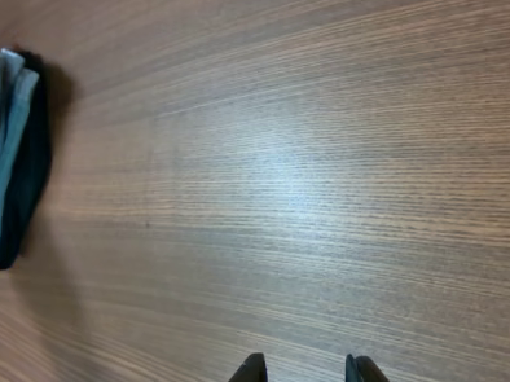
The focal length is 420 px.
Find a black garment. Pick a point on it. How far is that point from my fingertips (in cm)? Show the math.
Where the fingertips would meet: pixel (315, 374), depth ≈ 9.5 cm
Black garment: pixel (33, 161), depth ≈ 48.7 cm
Forward = object depth − fingertip depth = 48.7 − 9.5 = 39.2 cm
Right of the fingertips ≈ -33.0 cm
Down from the fingertips ≈ -10.3 cm
Straight-line distance = √(forward² + right² + down²) = √(39.2² + (-33.0)² + (-10.3)²) = 52.3 cm
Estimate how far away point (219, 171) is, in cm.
35.0
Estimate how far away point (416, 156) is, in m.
0.263
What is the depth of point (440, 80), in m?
0.257
